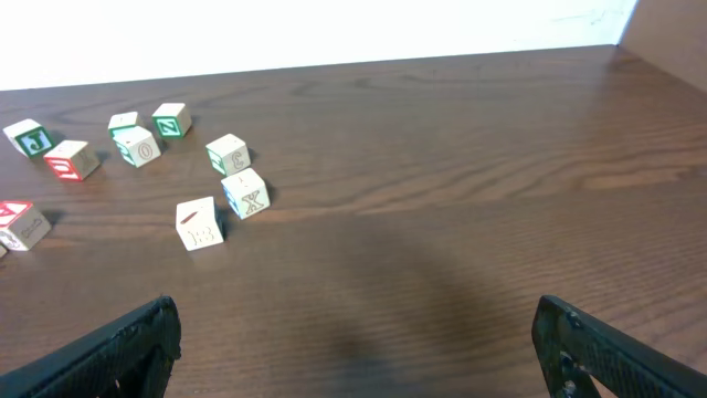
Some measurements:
Prompt: What's the lateral misalignment of the block located at x=200, y=232 relative to the jaws? Tell me briefly.
Response: About 12.4 cm to the left, I think.

Prompt: Is the block located at x=200, y=232 still farther away than 10 cm along the line the tool tip is pointing?
Response: Yes

